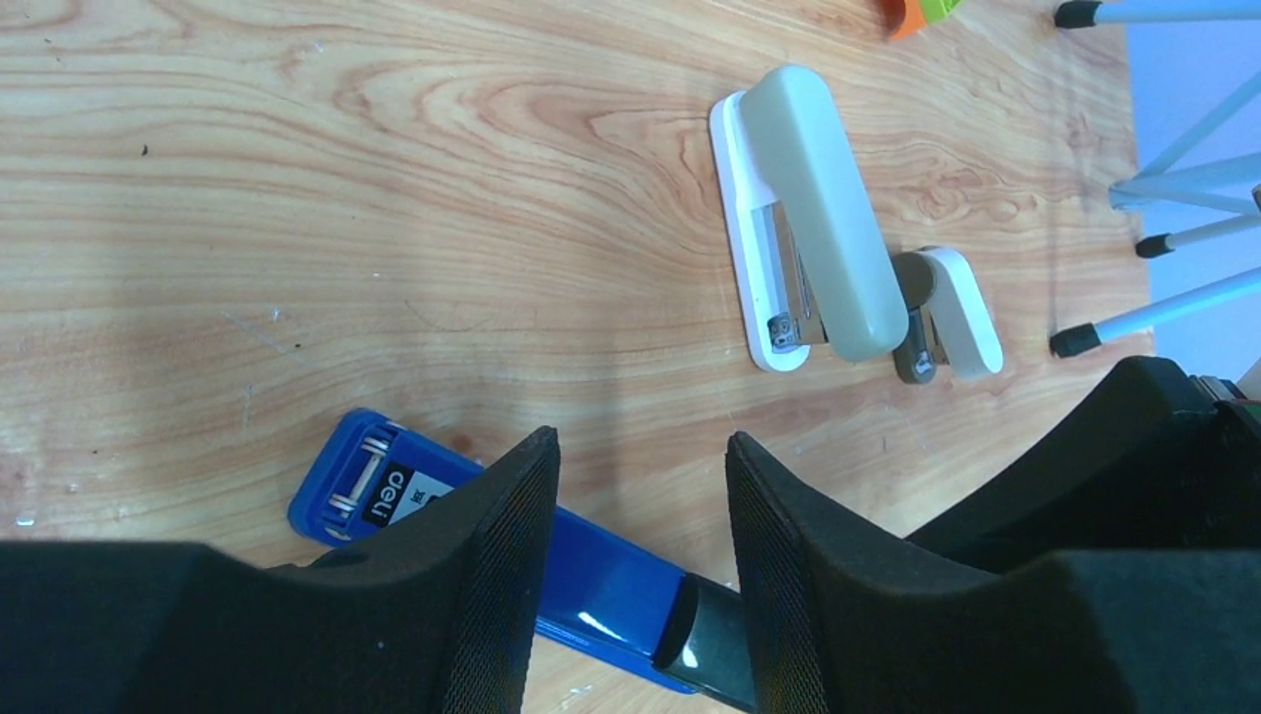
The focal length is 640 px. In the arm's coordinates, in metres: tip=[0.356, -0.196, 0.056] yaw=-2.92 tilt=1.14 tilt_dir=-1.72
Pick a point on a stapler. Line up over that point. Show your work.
Stapler: pixel (952, 335)
Going straight down, the gripper lands at: (533, 442)
Error right in the image ≈ 0.196 m
Error up in the image ≈ 0.052 m
Image right, in the arm's axes = (cos(yaw), sin(yaw)) = (cos(-2.92), sin(-2.92)) = (-0.976, -0.220)
Image up, in the arm's axes = (-sin(yaw), cos(yaw)) = (0.220, -0.976)
Move = error right × image right + error up × image up = 0.196 × (-0.976, -0.220) + 0.052 × (0.220, -0.976) = (-0.180, -0.094) m
New position = tip + move = (0.356, -0.196) + (-0.180, -0.094) = (0.176, -0.290) m
Distance to move = √((-0.180)² + (-0.094)²) = 0.203 m
Lined up before moving (within 0.02 m)? 0.203 ≥ 0.02, so no
